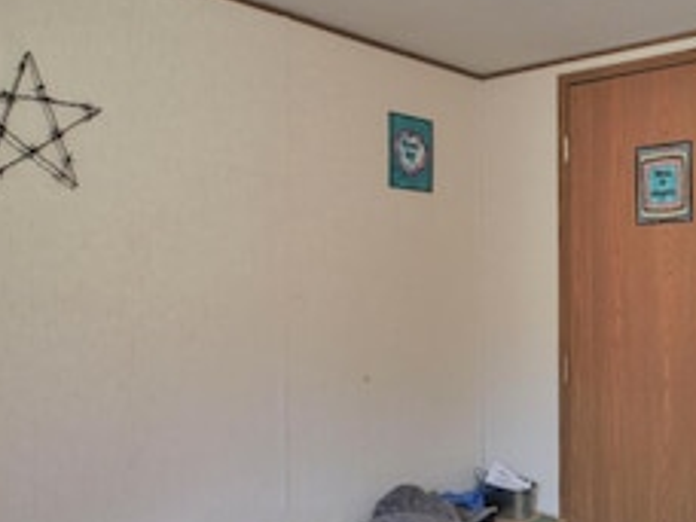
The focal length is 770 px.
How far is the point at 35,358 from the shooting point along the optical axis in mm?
2235

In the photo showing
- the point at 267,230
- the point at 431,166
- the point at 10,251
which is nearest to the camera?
the point at 10,251

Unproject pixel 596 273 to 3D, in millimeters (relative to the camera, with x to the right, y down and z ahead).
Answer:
(953, 45, 2805)

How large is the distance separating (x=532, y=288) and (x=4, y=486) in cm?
183

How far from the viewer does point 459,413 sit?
10.2 ft

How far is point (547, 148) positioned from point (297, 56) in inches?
39.6

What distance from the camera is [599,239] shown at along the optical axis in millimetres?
2801

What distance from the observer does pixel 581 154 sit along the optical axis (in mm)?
2894

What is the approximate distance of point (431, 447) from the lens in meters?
3.02

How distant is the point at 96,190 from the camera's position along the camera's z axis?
92.3 inches

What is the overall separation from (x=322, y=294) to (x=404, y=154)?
0.65m

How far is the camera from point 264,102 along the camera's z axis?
2.64 m

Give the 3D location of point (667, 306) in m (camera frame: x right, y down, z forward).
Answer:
(1.14, 0.16, 2.56)

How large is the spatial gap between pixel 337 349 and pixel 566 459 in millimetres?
990

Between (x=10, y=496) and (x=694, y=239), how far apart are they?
2.10 m

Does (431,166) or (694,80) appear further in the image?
(431,166)

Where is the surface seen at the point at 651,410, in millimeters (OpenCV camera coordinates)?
(1094, 542, 2588)

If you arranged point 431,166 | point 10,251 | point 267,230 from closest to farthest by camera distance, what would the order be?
point 10,251 < point 267,230 < point 431,166

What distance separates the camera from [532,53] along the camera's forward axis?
2.93 m

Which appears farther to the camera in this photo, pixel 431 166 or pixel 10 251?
pixel 431 166

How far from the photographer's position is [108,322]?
2345mm

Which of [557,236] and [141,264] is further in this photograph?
[557,236]

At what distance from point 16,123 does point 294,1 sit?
873 millimetres
